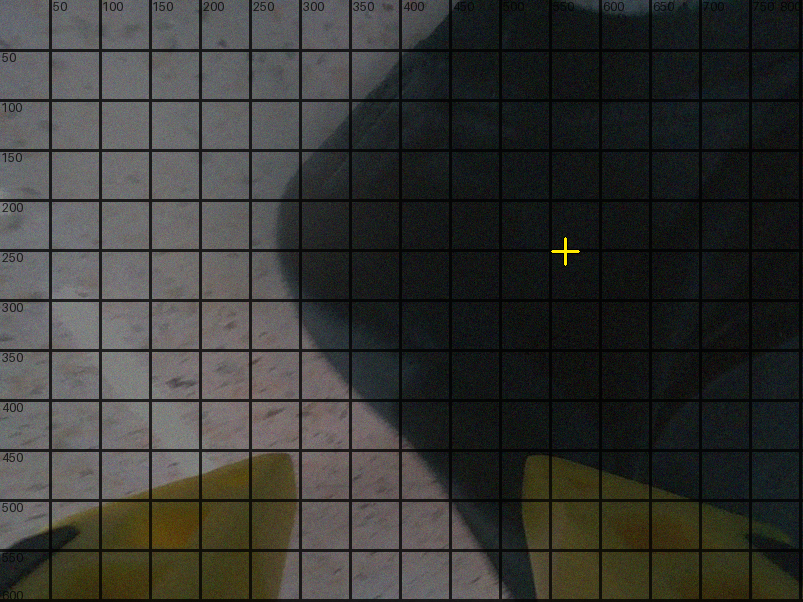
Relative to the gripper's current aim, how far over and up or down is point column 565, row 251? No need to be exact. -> 0.04 m to the right and 0.02 m up
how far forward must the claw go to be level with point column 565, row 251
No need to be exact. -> Approximately 0.06 m
